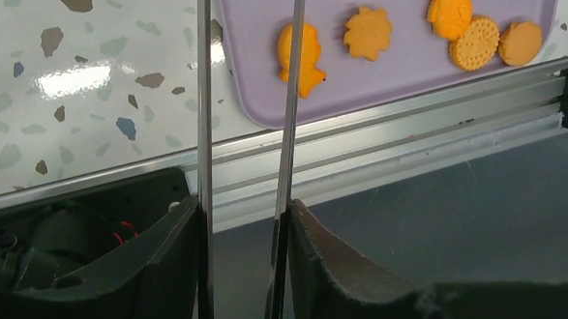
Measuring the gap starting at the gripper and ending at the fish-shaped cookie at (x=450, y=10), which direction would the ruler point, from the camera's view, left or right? right
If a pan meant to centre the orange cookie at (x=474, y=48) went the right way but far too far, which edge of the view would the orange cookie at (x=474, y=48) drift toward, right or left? left
